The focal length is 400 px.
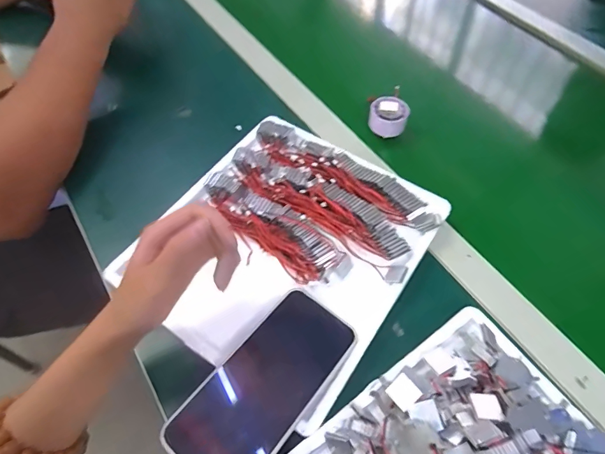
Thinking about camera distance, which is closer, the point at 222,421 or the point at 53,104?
the point at 222,421

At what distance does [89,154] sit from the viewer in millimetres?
513

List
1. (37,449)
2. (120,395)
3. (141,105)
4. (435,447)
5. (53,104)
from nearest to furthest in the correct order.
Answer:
(435,447) < (37,449) < (53,104) < (141,105) < (120,395)

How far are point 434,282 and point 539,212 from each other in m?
1.093

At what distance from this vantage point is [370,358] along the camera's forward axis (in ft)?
1.185

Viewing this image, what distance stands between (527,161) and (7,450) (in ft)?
4.643

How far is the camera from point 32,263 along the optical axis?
0.637m

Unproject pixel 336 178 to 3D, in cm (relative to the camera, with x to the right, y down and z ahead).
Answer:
(3.8, -5.4, 43.6)

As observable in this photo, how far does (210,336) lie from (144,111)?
0.356m

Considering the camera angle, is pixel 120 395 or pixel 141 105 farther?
pixel 120 395

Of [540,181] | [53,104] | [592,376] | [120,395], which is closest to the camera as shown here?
[592,376]

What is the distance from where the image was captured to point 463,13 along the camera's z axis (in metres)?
2.255

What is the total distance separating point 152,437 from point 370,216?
1.703 feet

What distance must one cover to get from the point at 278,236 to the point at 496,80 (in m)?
2.323

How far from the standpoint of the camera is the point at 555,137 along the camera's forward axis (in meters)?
1.161

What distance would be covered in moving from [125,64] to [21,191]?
0.281 metres

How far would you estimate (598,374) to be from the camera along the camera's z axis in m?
0.356

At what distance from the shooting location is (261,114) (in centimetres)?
52.9

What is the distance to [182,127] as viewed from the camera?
0.538 metres

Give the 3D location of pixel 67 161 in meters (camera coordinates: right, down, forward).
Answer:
(-0.278, -0.078, 0.477)

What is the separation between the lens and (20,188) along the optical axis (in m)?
0.439

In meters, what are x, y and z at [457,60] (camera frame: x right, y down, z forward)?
(0.971, -1.043, 2.424)

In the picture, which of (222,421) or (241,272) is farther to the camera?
(241,272)
